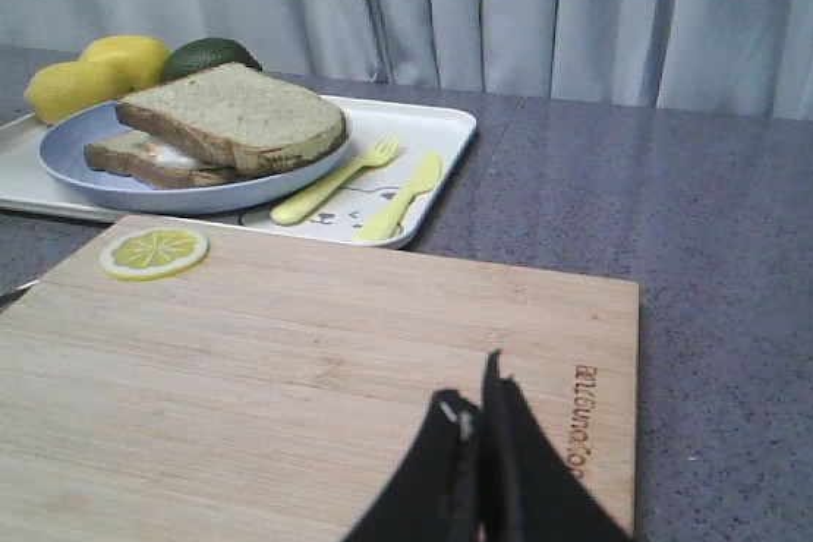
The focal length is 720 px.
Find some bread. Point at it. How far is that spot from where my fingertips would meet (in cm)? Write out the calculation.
Where the fingertips would meet: at (482, 441), depth ≈ 11.7 cm
Bread: at (245, 120), depth ≈ 50.7 cm
Forward = object depth − fingertip depth = 50.7 − 11.7 = 39.0 cm
Right of the fingertips ≈ -15.6 cm
Down from the fingertips ≈ -11.8 cm
Distance = √(forward² + right² + down²) = √(39.0² + (-15.6)² + (-11.8)²) = 43.6 cm
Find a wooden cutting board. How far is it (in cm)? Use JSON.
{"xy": [207, 421], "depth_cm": 31.5}
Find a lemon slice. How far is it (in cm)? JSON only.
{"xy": [161, 252], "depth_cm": 42.9}
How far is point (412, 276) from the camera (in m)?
0.418
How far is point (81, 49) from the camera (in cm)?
84.9
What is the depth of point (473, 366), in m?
0.350
